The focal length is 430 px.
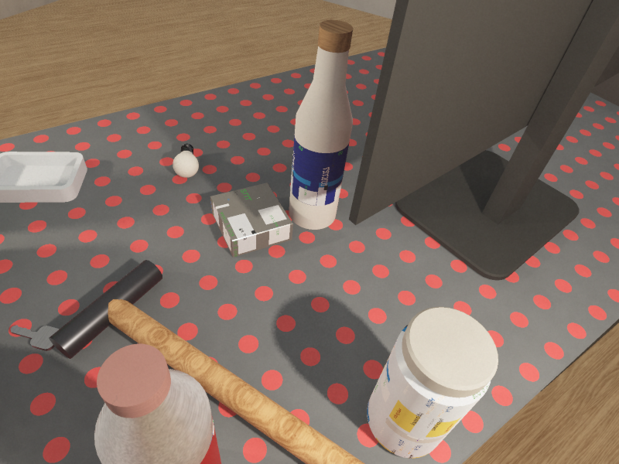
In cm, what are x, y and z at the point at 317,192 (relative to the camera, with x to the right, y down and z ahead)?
(0.9, -4.4, 48.9)

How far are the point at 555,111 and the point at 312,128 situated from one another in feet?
0.817

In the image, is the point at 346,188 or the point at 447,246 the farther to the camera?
the point at 346,188

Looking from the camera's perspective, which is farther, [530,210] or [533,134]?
[530,210]

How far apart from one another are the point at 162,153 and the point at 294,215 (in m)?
0.222

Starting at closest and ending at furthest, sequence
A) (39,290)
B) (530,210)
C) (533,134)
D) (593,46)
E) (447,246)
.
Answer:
(593,46)
(39,290)
(533,134)
(447,246)
(530,210)

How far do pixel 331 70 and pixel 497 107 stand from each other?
154mm

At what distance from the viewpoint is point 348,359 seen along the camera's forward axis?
417 mm

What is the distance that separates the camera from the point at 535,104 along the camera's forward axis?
0.450m

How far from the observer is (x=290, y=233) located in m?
0.506

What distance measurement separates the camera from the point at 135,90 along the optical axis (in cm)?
219.2

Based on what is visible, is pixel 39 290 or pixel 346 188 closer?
pixel 39 290

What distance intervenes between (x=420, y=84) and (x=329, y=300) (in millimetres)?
253

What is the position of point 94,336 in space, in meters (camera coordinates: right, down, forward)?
(-0.197, 0.095, 0.397)

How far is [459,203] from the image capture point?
1.890 ft

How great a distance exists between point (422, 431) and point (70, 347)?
0.302 meters

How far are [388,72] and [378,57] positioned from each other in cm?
69.0

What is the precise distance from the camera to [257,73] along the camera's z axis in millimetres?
2427

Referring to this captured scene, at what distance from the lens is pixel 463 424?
0.384m

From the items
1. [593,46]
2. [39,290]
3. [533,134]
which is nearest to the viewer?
[593,46]

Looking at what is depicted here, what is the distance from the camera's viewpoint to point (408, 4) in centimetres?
22.5

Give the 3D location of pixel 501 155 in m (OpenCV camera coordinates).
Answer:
(0.302, -0.121, 0.681)

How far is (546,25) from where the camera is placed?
1.152 ft
